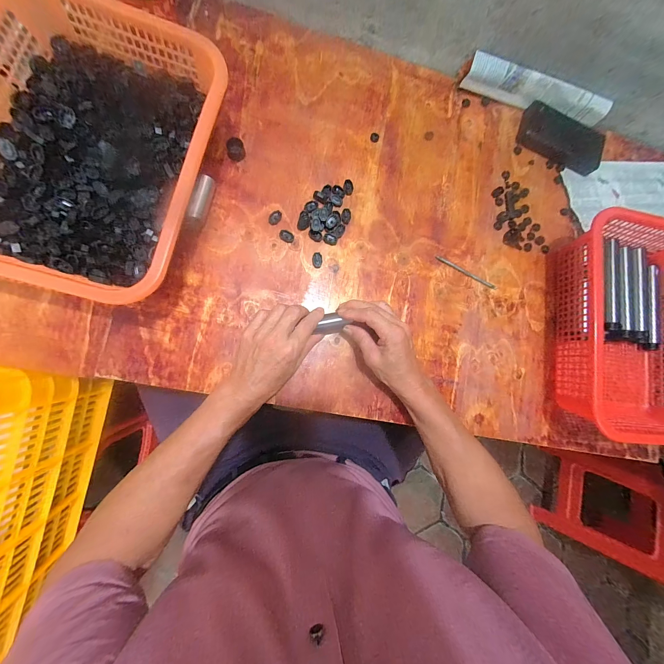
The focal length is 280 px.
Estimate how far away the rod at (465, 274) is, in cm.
46.0
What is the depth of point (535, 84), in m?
0.469
